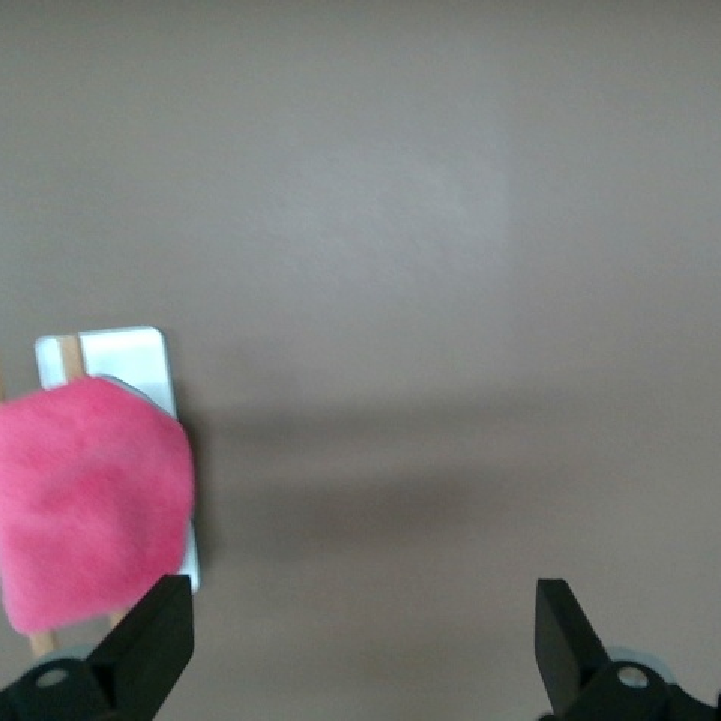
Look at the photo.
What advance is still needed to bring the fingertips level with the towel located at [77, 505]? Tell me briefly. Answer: 233 millimetres or so.
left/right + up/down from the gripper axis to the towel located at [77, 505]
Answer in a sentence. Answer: You'd move 217 millimetres left and 55 millimetres down.
